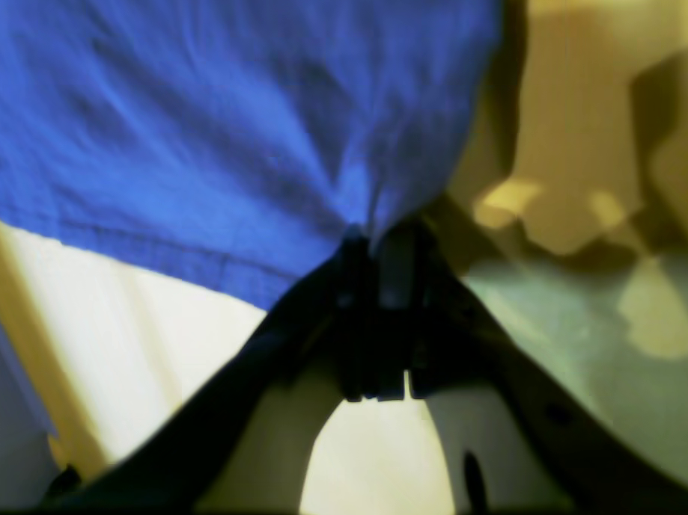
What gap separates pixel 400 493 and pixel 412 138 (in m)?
0.17

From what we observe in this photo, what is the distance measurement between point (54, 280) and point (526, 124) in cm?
30.8

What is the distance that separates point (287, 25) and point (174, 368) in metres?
0.21

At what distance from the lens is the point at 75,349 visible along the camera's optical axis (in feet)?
1.04

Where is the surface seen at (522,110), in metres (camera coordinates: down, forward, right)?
(-0.038, 0.101, 0.046)

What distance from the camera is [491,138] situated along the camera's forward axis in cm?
10.7

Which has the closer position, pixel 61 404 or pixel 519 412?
pixel 519 412

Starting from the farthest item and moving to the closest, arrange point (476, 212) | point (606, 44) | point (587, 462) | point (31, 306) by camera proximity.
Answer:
point (31, 306) > point (476, 212) > point (606, 44) > point (587, 462)

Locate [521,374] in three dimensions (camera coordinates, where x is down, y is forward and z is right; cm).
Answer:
(1.9, 6.5, 2.9)

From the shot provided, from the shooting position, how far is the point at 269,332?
7.8cm

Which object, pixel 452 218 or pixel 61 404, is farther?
pixel 61 404

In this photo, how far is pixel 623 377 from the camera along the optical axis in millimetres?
114

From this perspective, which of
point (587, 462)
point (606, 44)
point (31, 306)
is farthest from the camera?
point (31, 306)

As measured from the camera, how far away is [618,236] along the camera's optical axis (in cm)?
9.9

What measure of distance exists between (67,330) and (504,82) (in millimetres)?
335

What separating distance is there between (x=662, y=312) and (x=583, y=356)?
0.03m

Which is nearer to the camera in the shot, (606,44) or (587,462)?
(587,462)

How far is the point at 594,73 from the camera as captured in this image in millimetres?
88

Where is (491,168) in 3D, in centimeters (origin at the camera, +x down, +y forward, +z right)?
(-2.5, 11.0, 4.1)

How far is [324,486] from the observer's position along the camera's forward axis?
22.8 centimetres

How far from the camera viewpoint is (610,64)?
0.09 m

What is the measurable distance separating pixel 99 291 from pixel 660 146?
286mm

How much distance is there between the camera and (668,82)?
8.1 cm
